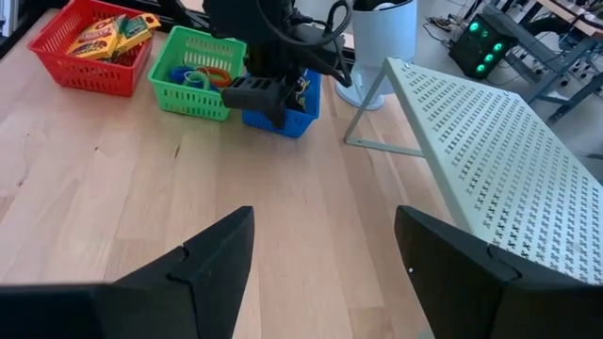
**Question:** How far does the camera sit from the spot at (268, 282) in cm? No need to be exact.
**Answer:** ~32 centimeters

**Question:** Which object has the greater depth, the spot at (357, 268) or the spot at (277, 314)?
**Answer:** The spot at (357, 268)

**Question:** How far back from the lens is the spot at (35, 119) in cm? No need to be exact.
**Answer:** ~36 centimeters

